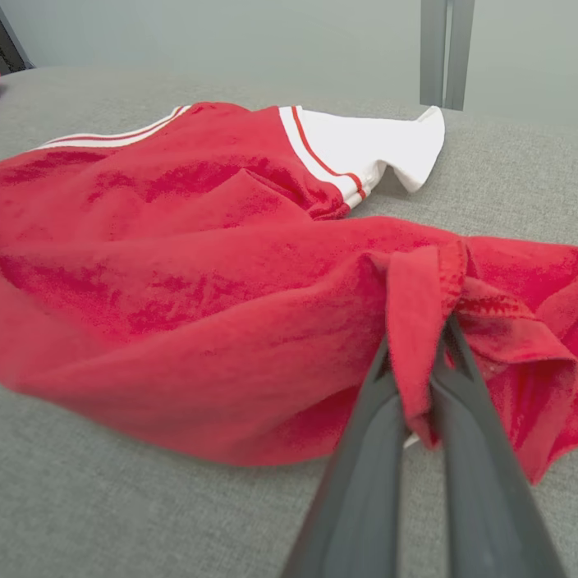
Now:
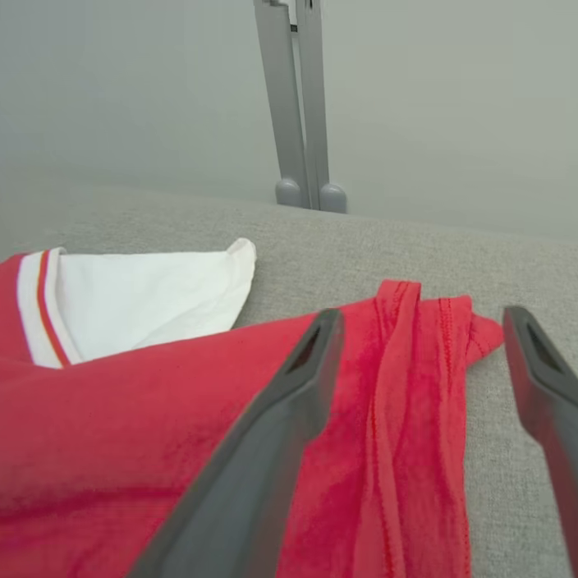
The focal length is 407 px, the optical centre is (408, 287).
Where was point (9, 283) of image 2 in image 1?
[274, 120]
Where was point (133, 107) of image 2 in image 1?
[301, 35]
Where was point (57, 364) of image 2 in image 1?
[319, 167]
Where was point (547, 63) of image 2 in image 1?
out of view
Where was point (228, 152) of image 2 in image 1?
[376, 79]
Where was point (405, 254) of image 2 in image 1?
[559, 138]
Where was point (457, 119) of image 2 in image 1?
out of view
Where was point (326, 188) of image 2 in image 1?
hidden
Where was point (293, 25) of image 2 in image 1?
out of view
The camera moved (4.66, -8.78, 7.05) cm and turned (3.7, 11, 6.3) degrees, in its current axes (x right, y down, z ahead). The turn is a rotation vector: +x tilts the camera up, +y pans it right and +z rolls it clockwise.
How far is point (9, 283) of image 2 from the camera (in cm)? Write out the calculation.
Match in image 1: (274, 120)
Lens distortion: too large to triangulate
Depth by eye ≈ 20.7 cm
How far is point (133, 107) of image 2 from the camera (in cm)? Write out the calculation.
Match in image 1: (301, 35)
Lens distortion: too large to triangulate
Depth by eye ≈ 56.3 cm
